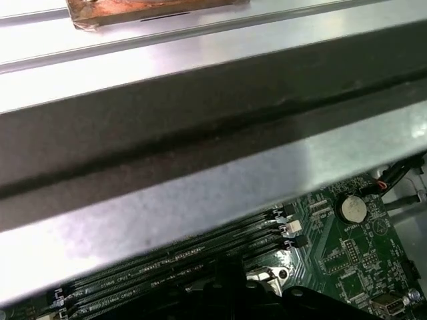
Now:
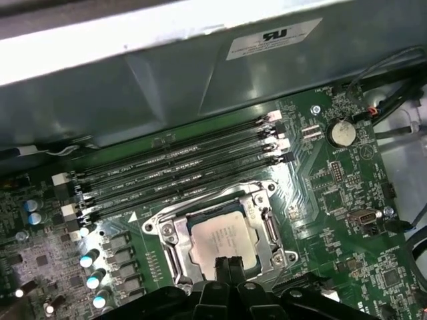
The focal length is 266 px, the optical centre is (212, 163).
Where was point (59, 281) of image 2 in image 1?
out of view
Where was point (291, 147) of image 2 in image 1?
[302, 229]
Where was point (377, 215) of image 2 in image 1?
[405, 303]
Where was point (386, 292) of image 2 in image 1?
out of view
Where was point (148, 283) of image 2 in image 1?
out of view
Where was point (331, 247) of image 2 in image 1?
out of view
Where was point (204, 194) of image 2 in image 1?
hidden
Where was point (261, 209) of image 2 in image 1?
hidden
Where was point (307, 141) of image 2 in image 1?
[316, 218]
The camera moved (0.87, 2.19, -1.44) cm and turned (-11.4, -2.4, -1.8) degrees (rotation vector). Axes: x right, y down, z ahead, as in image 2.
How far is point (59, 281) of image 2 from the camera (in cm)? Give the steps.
In image 1: out of view, so can't triangulate
Depth by eye ≈ 18.2 cm
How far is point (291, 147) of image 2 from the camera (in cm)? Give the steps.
In image 1: (302, 229)
Lens distortion: small
Without the rotation = (302, 229) rotated by (11.4, 2.4, 1.8) degrees = (310, 178)
Shift in y = 178 - 147 = 31 px
Pixels from centre = 178 - 163 = 15 px
Depth = (focal length × move down - pixels from centre × move ahead) / shift = (266 × 2.19 - 15 × (-1.44)) / 31 = (582.54 - (-21.6)) / 31 = 604.14 / 31 = 19.5 cm
